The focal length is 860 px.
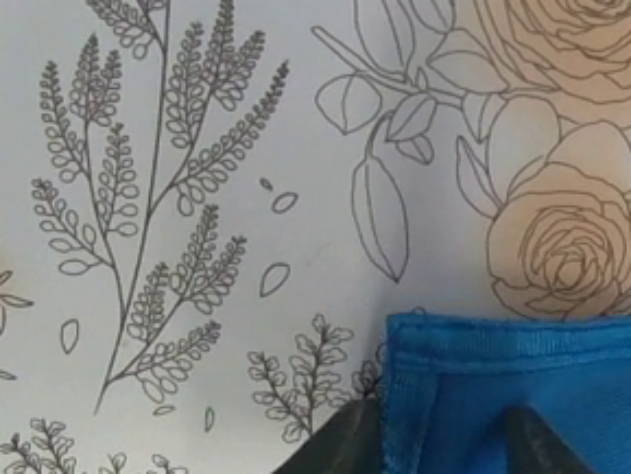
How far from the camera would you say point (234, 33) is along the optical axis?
0.134 m

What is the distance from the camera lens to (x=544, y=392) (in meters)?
0.137

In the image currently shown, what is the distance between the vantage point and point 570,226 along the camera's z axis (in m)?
0.134

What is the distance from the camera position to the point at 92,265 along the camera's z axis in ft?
0.484

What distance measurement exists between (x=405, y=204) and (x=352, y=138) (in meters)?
0.013

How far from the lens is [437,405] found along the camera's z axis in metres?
0.140

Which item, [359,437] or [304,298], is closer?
[359,437]

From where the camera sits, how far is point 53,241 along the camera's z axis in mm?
147

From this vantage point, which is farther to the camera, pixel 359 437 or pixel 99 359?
pixel 99 359

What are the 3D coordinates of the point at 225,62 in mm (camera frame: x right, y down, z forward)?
(-13, -26, 135)

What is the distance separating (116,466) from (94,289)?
0.034 meters

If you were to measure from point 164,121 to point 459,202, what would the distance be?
0.155 feet

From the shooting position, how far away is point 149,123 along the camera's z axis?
0.459 ft

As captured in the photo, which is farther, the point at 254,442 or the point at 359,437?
the point at 254,442

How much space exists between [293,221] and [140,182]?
0.081 ft

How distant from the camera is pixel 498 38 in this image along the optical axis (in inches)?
5.07

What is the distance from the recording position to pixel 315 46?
0.133 m

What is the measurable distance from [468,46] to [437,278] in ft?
0.121

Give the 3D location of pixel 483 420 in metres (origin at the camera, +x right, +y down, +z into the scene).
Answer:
(0.028, 0.031, 0.140)

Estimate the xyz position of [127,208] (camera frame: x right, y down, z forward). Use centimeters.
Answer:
(-2.9, -0.4, 14.4)

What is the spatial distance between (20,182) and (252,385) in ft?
0.162
